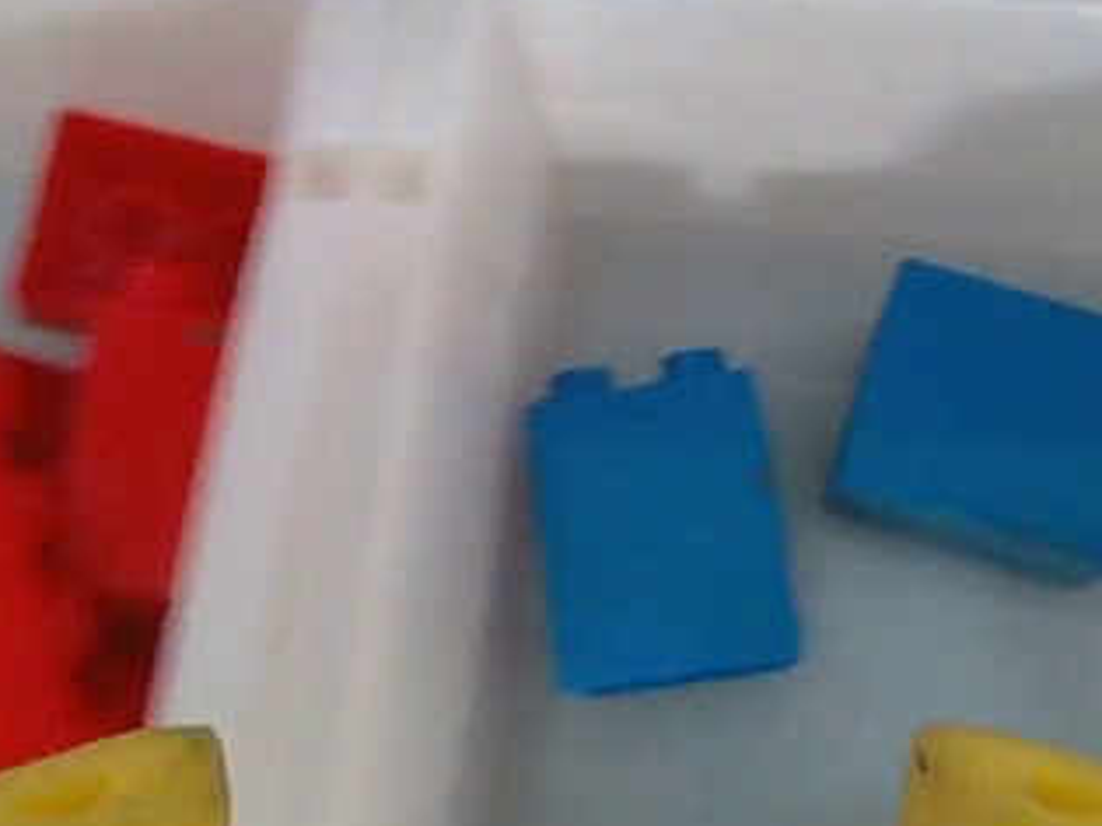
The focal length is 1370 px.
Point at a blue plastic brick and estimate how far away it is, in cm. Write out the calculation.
Pixel: (659, 519)
Edge pixels: (638, 386), (683, 681)
Size in pixels = √((683 − 638)² + (681 − 386)²) = 298 px
Real size ≈ 3.9 cm
Distance = focal length × real size ÷ size in pixels = 1370 × 3.9 ÷ 298 = 17.9 cm
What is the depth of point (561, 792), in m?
0.201
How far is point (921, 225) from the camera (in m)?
0.204
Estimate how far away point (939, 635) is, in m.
0.201
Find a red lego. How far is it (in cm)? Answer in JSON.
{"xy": [131, 194], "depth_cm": 21.0}
